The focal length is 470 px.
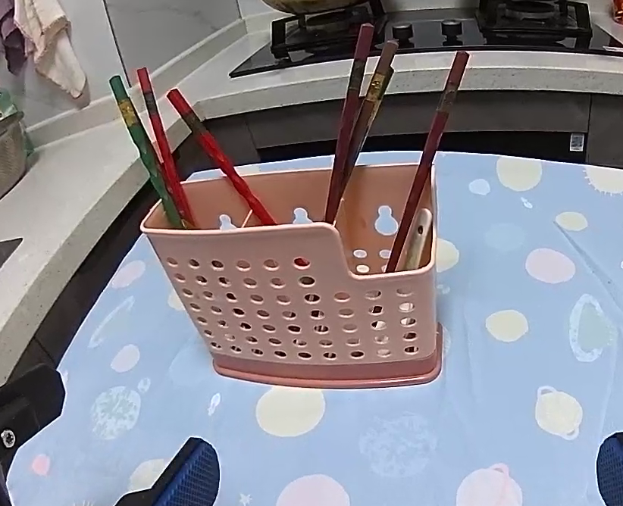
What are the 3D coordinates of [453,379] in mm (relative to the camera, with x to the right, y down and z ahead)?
(101, 91, 318)

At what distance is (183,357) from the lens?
1.305 ft

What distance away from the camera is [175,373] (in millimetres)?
386

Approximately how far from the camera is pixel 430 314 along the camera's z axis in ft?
0.957

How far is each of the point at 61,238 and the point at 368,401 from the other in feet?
1.391

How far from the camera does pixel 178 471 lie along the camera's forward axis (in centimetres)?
9.6

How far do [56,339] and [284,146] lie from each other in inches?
20.44

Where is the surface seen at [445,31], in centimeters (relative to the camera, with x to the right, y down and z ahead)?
(22.5, -41.7, 77.7)

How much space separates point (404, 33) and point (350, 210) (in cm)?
63.6

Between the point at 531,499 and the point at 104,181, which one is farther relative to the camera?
the point at 104,181

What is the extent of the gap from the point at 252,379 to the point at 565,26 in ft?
2.919

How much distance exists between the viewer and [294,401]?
33.7 centimetres

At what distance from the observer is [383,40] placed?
2.868 feet

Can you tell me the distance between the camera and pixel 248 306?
0.308 m

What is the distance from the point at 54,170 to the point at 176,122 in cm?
24.8

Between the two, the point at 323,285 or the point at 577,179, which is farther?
the point at 577,179

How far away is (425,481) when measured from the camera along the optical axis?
10.36 inches

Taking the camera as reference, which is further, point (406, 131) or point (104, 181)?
point (406, 131)

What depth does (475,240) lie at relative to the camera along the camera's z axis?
431 millimetres

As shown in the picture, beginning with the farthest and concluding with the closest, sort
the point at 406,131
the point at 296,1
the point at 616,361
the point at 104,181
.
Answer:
the point at 296,1 > the point at 406,131 > the point at 104,181 > the point at 616,361

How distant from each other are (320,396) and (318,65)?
652 millimetres

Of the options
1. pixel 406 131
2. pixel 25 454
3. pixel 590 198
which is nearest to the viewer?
pixel 25 454

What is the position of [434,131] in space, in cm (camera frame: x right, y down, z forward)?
(7.1, -7.4, 26.9)
